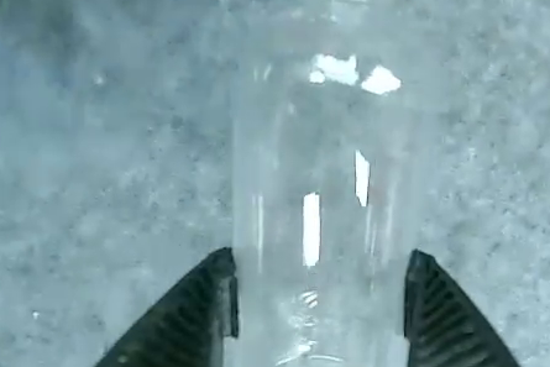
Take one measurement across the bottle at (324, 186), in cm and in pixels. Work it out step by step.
Actual size ≈ 5.3 cm
Edge pixels: (234, 184), (421, 189)
Size in pixels = √((421 - 234)² + (189 - 184)²) = 187 px
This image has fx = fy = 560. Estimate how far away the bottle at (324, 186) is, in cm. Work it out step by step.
Distance = focal length × actual size / size in pixels = 560 × 5.3 / 187 = 15.9 cm
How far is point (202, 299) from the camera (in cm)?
10.7
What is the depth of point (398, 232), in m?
0.158
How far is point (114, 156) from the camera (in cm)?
15.4
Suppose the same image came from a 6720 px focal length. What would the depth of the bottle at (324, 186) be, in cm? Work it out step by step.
Distance = focal length × actual size / size in pixels = 6720 × 5.3 / 187 = 190.5 cm
